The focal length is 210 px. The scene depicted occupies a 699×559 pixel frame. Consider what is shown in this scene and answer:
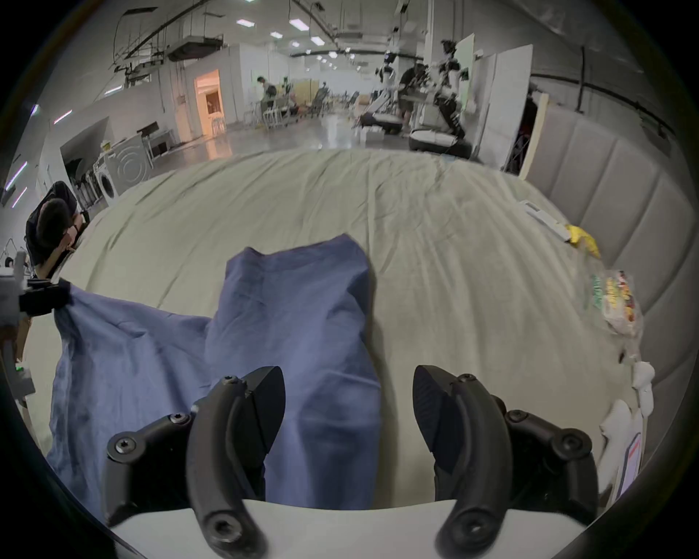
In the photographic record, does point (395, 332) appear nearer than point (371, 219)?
Yes

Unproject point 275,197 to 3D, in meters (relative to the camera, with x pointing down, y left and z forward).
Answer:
(-0.151, 0.136, 0.343)

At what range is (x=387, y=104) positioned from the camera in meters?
2.650

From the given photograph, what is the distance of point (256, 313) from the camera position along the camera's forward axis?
0.600 feet

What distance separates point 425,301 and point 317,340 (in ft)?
0.378

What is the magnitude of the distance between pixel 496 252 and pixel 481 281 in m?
0.079

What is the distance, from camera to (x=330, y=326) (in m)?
0.163

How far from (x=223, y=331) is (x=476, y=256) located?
31.2 cm

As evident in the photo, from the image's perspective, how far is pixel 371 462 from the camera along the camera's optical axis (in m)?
0.110

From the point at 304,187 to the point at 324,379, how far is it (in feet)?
1.133

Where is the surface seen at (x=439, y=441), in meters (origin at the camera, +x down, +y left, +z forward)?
(0.072, -0.040, 0.068)

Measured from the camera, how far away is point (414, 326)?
0.602 feet

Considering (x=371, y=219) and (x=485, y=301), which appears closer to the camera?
(x=485, y=301)

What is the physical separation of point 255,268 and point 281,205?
0.514 feet

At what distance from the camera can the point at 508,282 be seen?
0.716 ft

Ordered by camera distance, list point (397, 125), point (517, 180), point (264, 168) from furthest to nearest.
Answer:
1. point (397, 125)
2. point (517, 180)
3. point (264, 168)

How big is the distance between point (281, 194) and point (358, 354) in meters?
0.323

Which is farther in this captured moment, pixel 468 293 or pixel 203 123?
pixel 203 123

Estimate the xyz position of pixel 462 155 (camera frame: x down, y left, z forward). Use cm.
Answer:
(-134.4, -122.6, 176.2)

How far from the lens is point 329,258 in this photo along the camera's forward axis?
9.12 inches

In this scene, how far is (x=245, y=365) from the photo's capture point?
15.6cm

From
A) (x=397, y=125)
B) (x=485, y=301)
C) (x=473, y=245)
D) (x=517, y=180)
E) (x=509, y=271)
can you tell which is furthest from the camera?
(x=397, y=125)

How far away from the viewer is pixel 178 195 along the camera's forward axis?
1.295 ft
